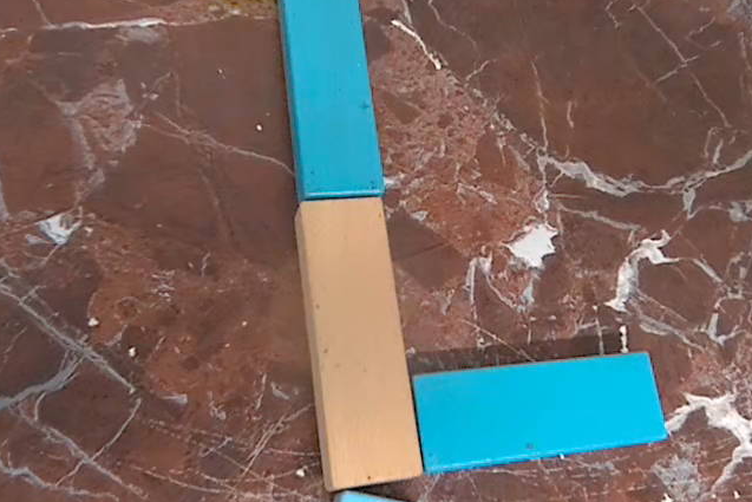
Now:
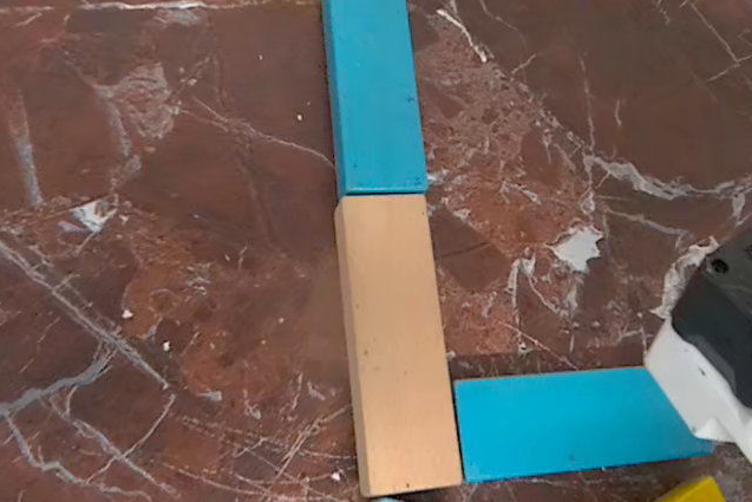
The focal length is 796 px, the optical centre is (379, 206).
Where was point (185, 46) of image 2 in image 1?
[147, 62]
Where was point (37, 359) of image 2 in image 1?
[4, 368]
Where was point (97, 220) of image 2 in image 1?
[62, 232]
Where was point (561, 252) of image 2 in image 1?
[517, 249]
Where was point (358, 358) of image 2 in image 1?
[318, 356]
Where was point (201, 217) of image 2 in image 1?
[164, 227]
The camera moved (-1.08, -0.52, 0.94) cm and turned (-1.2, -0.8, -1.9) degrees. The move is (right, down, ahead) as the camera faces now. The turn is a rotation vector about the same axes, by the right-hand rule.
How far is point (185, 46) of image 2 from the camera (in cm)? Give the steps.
In image 1: (147, 62)
Lens distortion: small, but non-square pixels can throw off triangulation
Depth by eye ~ 28.6 cm
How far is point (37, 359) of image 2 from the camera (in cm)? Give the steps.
In image 1: (4, 368)
Lens distortion: small, but non-square pixels can throw off triangulation
Depth by eye ~ 24.2 cm
